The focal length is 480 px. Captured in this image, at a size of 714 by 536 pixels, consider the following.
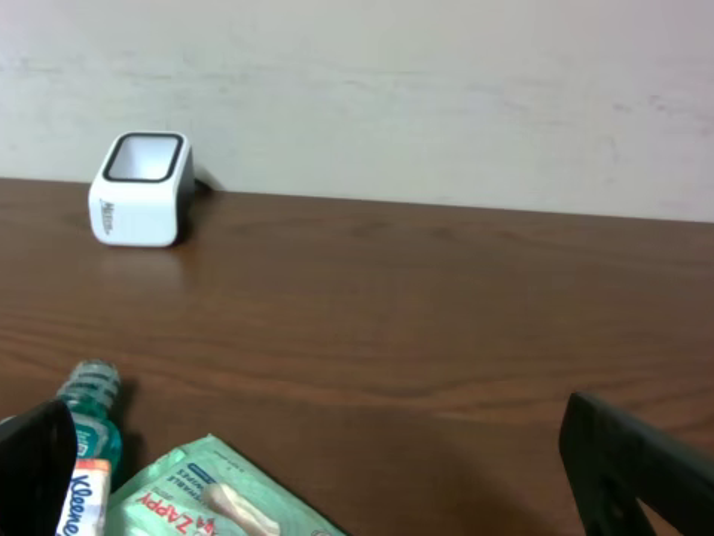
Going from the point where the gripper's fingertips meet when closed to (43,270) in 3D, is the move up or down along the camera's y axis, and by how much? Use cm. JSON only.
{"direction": "up", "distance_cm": 3.2}

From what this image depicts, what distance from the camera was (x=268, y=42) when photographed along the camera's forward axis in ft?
1.691

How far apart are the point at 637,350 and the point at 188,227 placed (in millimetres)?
440

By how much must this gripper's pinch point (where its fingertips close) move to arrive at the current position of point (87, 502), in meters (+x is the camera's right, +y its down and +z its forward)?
(-0.103, 0.063, 0.096)

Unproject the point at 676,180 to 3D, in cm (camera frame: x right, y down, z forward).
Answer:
(36.2, -9.9, 58.4)

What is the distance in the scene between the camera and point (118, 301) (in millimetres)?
398

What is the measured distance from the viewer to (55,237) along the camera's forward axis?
19.01 inches

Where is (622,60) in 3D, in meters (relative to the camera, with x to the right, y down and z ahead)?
(0.271, -0.213, 0.520)

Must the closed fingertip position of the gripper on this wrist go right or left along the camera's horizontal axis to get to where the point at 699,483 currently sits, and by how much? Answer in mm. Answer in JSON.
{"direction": "right", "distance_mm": 53}

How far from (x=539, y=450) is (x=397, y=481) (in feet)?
0.305

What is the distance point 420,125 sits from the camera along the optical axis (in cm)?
55.8

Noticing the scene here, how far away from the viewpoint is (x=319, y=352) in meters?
0.367

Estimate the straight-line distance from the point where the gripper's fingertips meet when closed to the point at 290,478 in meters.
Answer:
0.199

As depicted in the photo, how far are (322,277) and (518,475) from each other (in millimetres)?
237

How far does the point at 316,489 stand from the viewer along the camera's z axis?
0.269 m

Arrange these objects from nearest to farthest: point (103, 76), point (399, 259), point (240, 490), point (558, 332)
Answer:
point (240, 490) < point (558, 332) < point (399, 259) < point (103, 76)

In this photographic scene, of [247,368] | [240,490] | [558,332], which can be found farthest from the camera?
[558,332]

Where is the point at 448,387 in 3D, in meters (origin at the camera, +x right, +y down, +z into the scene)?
(0.063, 0.084, 0.346)

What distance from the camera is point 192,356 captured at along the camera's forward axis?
0.349m

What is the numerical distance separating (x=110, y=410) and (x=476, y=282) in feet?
1.082

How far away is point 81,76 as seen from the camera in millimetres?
535

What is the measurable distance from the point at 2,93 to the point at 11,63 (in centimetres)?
4.2

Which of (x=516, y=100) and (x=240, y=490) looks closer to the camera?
(x=240, y=490)

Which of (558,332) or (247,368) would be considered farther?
(558,332)

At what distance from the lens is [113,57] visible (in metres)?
0.524

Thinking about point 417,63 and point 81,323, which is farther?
point 417,63

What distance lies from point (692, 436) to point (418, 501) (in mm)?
189
